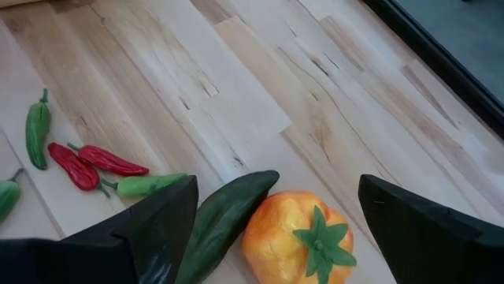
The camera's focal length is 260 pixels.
[request] Where does the green cucumber near (224, 217) sit laterally compared with the fingertips?
[reply] 36 mm left
[request] How far in front of the end effector tip, along its axis, is the green cucumber near (224, 217)?
[reply] 69 mm
[request] Say whether I should move up or down, in my camera's view, to point at the green cucumber near (224, 217).
[reply] Down
